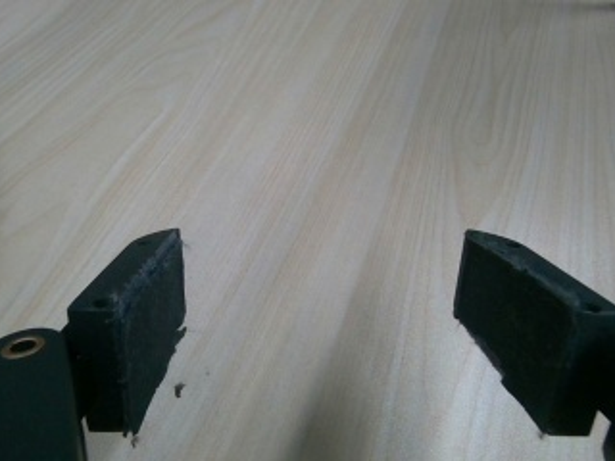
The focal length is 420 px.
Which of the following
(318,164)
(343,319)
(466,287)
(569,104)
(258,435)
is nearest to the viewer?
(466,287)

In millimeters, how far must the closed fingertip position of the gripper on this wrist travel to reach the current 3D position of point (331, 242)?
60

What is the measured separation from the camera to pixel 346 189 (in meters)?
0.190

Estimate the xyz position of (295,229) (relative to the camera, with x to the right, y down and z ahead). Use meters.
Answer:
(-0.006, 0.000, 0.176)

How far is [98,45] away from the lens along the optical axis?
24.7 cm

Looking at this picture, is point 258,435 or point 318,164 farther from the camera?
point 318,164

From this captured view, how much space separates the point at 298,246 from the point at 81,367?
0.366ft

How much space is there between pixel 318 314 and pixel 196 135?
11.1 cm

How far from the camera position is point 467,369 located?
5.75 inches

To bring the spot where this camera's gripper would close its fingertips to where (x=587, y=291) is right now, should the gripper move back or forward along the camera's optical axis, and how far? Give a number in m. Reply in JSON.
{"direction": "back", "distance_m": 0.040}

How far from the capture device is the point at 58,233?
16.9 cm

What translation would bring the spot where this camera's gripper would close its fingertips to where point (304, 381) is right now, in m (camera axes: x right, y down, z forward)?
(-0.004, 0.043, 0.027)

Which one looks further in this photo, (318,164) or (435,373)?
(318,164)

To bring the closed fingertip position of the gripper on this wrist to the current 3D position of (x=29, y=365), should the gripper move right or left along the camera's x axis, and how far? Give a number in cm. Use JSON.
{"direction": "left", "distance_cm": 4.4}

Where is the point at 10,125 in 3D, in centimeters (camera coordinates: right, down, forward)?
(-15.2, -5.4, 20.4)

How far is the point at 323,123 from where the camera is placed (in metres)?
0.215

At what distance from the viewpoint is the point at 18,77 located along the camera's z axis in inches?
8.90

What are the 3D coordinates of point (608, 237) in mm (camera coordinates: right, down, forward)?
(126, 3, 182)

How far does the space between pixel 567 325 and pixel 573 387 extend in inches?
0.45

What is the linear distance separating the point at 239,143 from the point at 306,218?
0.056 m

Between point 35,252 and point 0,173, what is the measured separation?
0.053 metres

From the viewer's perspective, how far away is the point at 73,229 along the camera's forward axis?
17.0 centimetres

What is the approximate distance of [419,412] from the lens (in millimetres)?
137

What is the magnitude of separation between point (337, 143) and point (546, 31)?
6.89 inches

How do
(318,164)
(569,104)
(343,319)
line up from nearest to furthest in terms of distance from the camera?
(343,319)
(318,164)
(569,104)

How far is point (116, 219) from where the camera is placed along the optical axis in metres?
0.174
